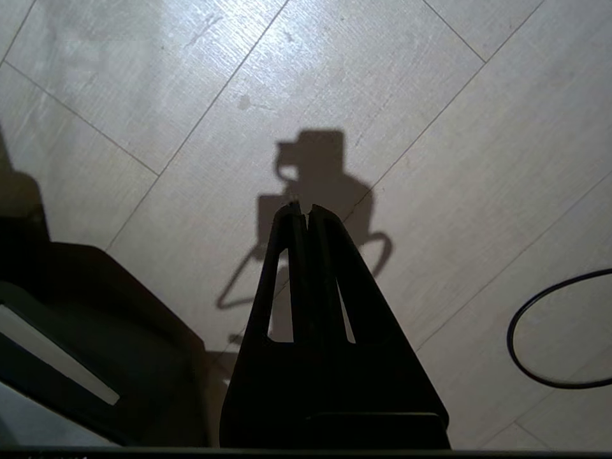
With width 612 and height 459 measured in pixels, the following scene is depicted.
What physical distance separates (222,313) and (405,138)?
1.004 ft

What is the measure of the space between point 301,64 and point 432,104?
0.481 ft

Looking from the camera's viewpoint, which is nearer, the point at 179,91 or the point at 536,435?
the point at 179,91

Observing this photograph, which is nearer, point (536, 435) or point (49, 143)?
point (49, 143)

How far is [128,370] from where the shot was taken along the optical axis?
363 mm

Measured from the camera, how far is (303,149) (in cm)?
46.1

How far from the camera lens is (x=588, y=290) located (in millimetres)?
547

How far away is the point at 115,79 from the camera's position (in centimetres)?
42.0

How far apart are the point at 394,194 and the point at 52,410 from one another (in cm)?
38.7

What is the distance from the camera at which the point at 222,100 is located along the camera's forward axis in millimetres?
437

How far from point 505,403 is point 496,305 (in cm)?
15.8

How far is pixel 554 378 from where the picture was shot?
59.7cm

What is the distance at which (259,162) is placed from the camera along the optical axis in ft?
1.519

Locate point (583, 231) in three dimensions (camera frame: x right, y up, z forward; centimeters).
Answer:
(33.1, -0.3, 51.8)

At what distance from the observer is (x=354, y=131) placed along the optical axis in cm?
45.8

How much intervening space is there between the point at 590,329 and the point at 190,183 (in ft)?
1.800

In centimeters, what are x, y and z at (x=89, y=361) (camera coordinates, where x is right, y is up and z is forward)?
(-17.7, -10.8, 32.3)

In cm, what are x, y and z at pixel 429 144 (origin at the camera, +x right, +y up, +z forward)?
(13.5, 9.4, 46.8)

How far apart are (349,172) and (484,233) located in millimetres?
182

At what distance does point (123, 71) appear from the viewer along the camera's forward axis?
418 millimetres
